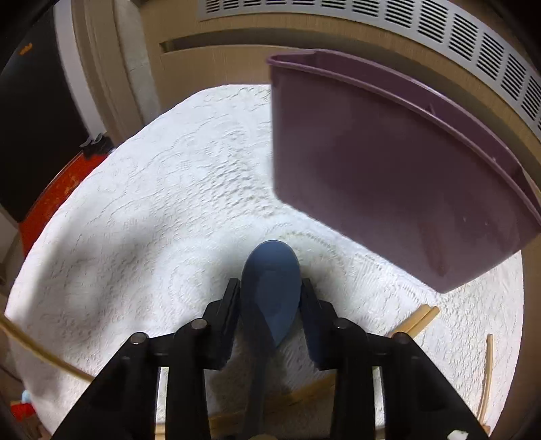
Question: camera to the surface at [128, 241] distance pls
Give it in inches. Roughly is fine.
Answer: ~6 in

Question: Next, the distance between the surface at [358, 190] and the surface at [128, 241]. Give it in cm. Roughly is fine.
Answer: ~17 cm

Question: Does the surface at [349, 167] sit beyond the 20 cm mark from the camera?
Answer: no

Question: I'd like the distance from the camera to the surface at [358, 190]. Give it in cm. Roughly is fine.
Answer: ~11 cm

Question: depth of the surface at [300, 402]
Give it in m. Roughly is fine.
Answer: ~0.09 m

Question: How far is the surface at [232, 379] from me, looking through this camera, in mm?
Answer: ~96 mm

